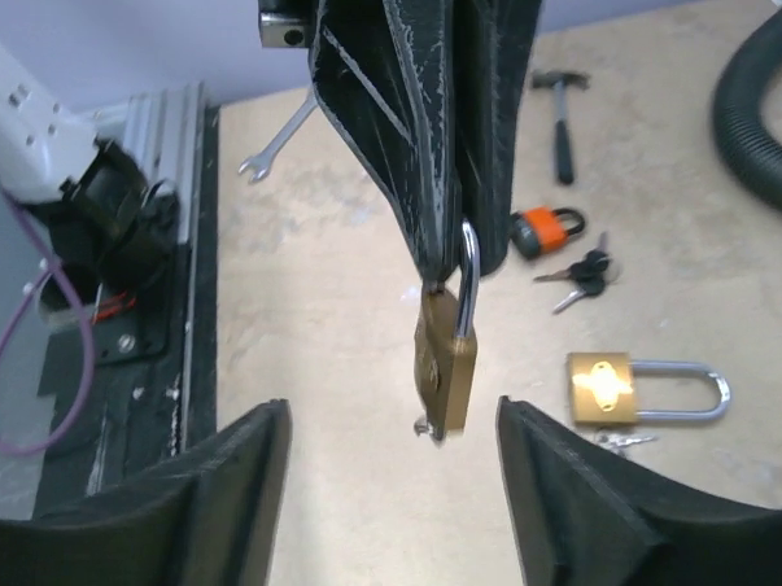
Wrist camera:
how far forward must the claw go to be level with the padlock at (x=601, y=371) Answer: 18.6 cm.
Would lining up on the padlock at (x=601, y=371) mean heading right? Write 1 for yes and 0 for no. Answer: 1
